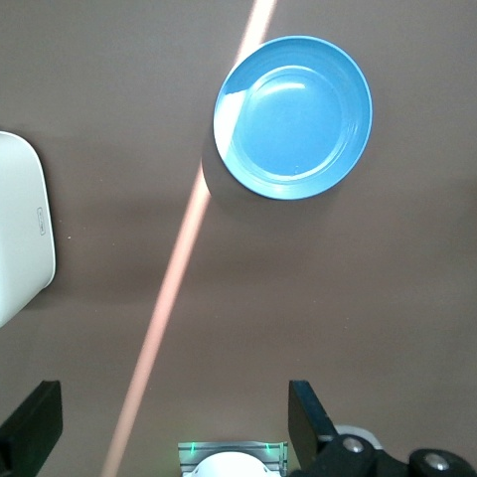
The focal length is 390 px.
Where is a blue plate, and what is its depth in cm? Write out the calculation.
Position in the image: (293, 114)
Edges: (234, 177), (352, 59)
Size in the image = √((352 − 234)² + (177 − 59)²) = 167 px
Real size ≈ 19.8 cm
Distance from the camera = focal length × real size ÷ size in the image = 390 × 19.8 ÷ 167 = 46.2 cm
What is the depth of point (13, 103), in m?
0.508
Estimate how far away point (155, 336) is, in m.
0.617
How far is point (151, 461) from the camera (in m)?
0.701
